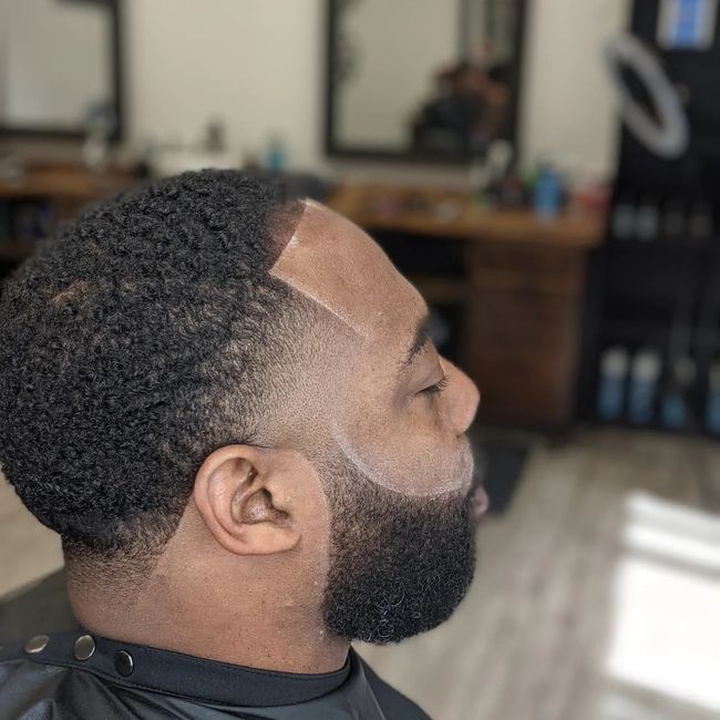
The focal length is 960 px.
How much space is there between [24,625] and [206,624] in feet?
1.46

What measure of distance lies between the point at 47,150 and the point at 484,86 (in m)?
1.85

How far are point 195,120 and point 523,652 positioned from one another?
2502 mm

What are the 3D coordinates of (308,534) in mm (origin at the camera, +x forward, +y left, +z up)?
(744, 40, -135)

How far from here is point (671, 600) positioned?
2.49 metres

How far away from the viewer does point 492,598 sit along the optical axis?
2.47m

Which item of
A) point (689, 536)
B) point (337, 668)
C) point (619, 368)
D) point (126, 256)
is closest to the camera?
point (126, 256)

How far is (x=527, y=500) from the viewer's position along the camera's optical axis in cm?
303

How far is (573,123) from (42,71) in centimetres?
212

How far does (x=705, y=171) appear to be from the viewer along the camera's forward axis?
3266 millimetres

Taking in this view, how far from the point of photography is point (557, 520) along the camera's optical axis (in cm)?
290

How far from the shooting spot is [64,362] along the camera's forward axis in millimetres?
698

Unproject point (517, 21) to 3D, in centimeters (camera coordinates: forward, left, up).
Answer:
(334, -55, 117)

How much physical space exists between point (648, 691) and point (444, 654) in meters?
0.46

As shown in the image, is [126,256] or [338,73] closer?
[126,256]

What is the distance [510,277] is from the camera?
3.26 meters

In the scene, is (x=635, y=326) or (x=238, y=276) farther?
(x=635, y=326)

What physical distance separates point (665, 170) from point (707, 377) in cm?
77

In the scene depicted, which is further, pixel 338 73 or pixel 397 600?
pixel 338 73

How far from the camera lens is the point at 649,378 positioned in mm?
3428

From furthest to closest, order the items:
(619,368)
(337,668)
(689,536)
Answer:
(619,368), (689,536), (337,668)

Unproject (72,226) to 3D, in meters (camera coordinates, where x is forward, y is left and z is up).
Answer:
(0.80, 0.24, 0.11)

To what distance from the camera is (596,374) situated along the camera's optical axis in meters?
3.54
